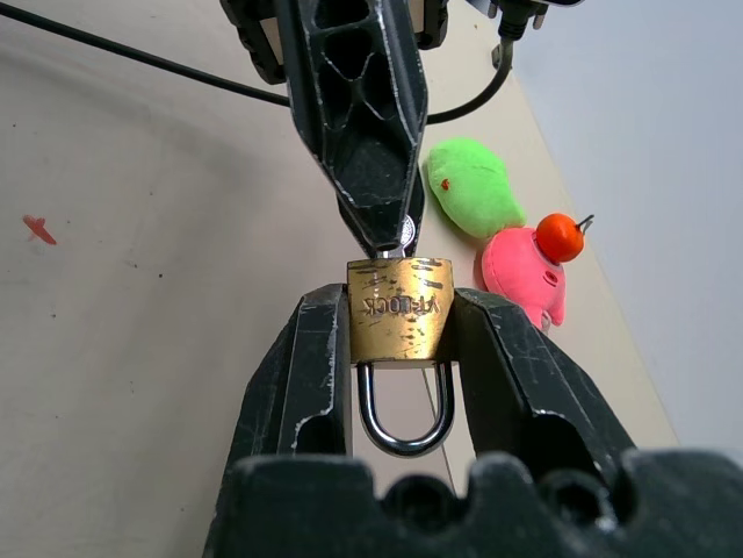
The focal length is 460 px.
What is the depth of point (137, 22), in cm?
26.9
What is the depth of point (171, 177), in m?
0.245
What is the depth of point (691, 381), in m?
0.500
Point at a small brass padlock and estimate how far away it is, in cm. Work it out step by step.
Position in the image: (401, 297)
Endpoints: (400, 258), (400, 456)
Span in the image = 456 - 258 = 198 px
Real span ≈ 4.1 cm
Depth = focal length × real span / span in the image = 460 × 4.1 / 198 = 9.5 cm
